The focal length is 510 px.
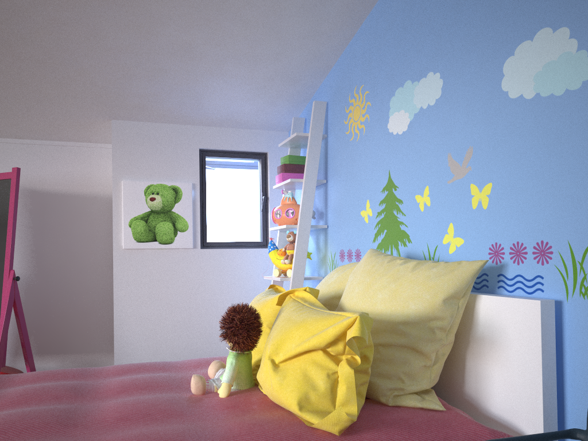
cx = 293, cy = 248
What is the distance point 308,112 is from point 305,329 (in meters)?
2.08

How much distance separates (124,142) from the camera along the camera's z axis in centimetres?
331

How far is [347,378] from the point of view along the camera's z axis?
1.46 metres

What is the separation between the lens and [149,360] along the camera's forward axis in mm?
3338

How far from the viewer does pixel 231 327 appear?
5.72ft

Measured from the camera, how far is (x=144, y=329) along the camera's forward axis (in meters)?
3.33

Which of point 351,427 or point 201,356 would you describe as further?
point 201,356

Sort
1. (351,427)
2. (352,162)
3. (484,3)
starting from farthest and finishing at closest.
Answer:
(352,162) → (484,3) → (351,427)

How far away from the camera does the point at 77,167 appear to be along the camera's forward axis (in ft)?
11.7

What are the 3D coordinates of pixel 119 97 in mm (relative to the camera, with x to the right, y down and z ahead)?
(-1046, -904, 3041)

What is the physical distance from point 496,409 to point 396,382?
32 centimetres

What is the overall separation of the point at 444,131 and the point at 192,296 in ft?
6.88

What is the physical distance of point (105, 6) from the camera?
7.56 feet

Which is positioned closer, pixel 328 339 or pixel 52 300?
pixel 328 339

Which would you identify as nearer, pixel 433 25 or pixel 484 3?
pixel 484 3

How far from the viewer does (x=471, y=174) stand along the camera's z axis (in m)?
1.81

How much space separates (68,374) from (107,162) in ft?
6.33

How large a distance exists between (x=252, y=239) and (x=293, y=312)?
6.34 feet

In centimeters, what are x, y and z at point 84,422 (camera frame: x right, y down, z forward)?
(-62, 51, 150)

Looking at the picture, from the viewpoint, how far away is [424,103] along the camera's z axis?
2.08m

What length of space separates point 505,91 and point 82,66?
2.16m

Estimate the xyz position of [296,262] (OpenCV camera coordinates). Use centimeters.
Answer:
(1, 8, 292)

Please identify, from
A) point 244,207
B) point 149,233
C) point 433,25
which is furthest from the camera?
point 244,207
